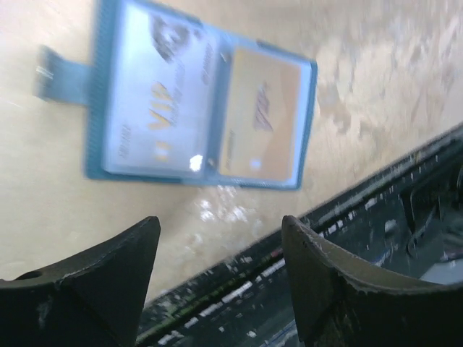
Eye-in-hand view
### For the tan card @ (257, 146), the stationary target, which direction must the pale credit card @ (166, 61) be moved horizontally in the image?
right

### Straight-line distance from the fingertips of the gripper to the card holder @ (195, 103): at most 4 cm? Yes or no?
No

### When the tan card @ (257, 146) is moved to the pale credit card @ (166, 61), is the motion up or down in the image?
up

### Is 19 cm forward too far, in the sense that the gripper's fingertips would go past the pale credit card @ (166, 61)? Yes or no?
Yes

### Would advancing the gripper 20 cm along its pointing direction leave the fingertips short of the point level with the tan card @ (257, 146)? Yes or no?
No

